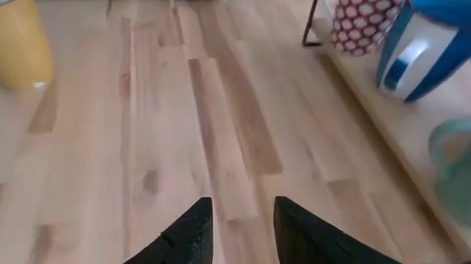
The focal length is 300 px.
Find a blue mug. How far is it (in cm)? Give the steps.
Pixel: (444, 24)
Opposite edges: (393, 27), (462, 63)
Size in pixels = sqrt((462 - 393)^2 + (63 - 27)^2) = 78 px
True size: about 7.7 cm
Distance from the camera = focal length * true size / size in pixels = 300 * 7.7 / 78 = 29.6 cm
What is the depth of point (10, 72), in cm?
38.4
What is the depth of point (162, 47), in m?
0.490
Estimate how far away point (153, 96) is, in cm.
41.8
